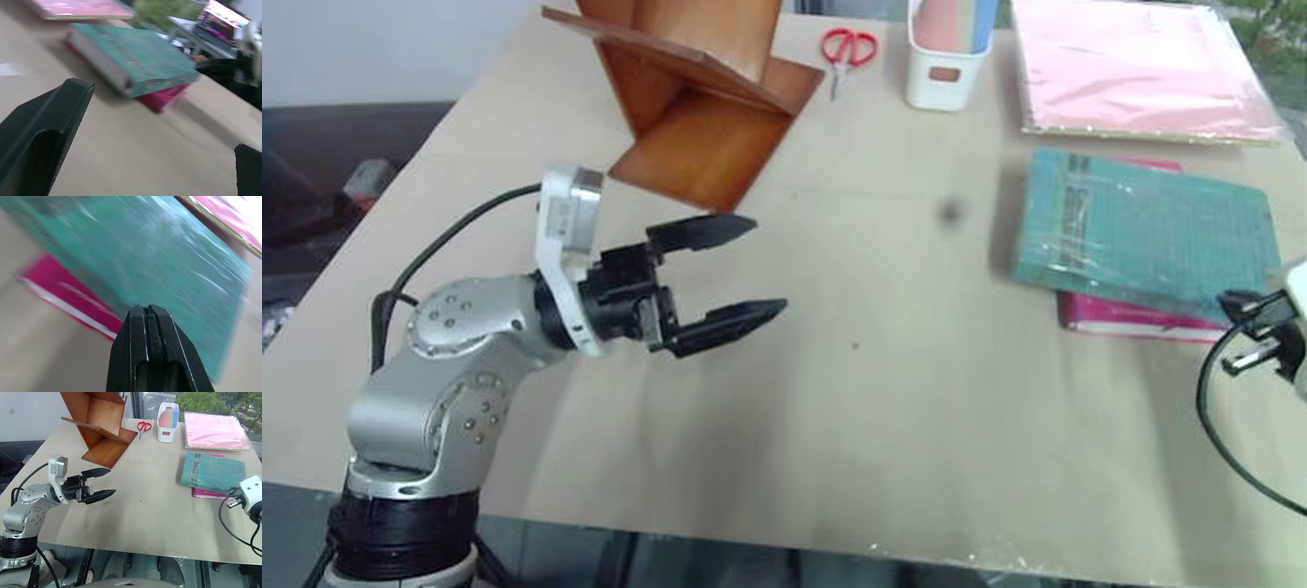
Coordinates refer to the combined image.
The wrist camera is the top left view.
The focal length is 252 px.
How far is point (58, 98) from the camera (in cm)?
7.3
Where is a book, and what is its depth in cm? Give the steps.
Position in the image: (133, 56)
Edge pixels: (87, 24), (171, 87)
Size in the image = √((171 - 87)² + (87 - 24)²) = 105 px
Real size ≈ 17.5 cm
Depth = focal length · real size / size in the image = 252 · 17.5 / 105 = 42.0 cm
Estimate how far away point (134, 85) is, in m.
0.35
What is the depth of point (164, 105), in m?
0.41
